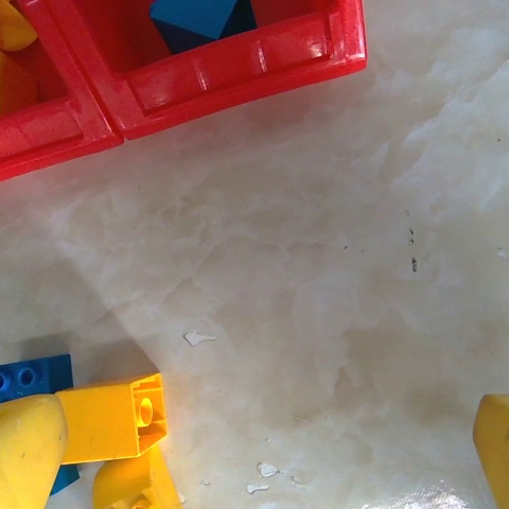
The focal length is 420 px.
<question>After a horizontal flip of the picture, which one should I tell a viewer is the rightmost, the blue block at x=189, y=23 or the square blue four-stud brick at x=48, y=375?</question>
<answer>the square blue four-stud brick</answer>
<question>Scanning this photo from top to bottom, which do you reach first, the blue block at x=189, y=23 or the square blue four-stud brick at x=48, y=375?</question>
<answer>the blue block</answer>
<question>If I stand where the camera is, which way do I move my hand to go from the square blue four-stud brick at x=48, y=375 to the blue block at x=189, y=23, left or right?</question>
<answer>right</answer>
